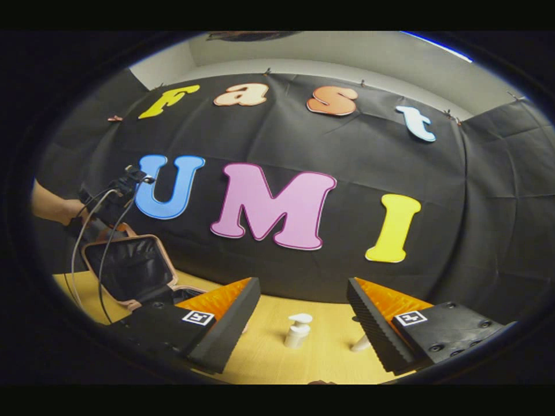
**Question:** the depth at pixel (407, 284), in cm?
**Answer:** Roughly 49.8 centimeters

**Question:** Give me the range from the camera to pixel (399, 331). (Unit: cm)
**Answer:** Roughly 4.4 centimeters

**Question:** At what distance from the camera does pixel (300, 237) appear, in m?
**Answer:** Roughly 0.547 meters

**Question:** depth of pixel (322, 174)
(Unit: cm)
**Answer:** Roughly 54.6 centimeters

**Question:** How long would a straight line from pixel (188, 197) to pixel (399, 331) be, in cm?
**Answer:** Roughly 69.8 centimeters

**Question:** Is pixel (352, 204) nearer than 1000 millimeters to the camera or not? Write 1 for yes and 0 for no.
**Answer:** 1

